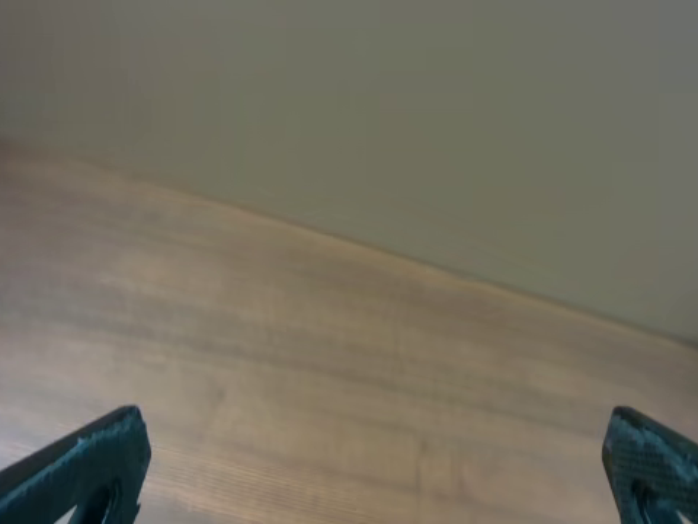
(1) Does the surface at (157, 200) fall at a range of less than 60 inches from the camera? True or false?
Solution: True.
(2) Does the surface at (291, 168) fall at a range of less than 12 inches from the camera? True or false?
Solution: False.
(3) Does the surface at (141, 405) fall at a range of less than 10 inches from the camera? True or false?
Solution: False.
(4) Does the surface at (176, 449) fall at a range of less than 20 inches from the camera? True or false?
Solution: True.
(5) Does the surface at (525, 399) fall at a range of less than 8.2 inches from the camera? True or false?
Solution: False.
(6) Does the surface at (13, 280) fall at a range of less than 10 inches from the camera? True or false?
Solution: False.
